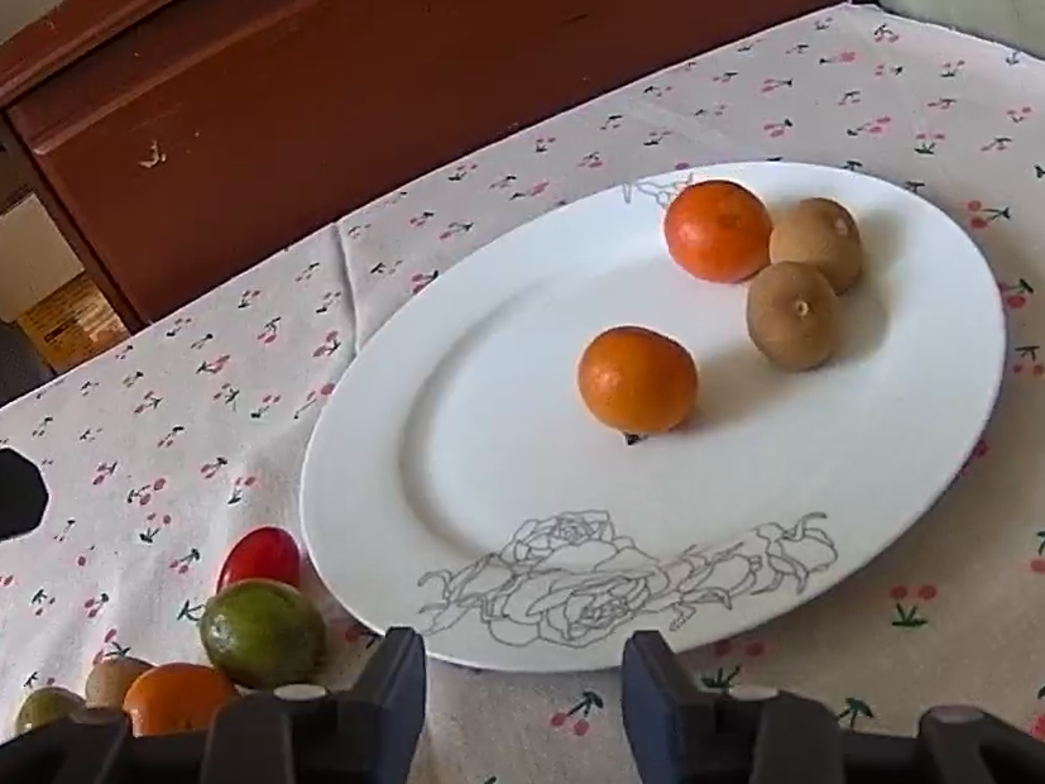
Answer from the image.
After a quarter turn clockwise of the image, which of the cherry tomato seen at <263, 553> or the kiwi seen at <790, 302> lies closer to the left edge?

the cherry tomato

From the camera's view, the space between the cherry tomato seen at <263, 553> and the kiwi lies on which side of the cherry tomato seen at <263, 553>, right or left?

right

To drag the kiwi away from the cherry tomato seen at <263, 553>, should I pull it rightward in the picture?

yes

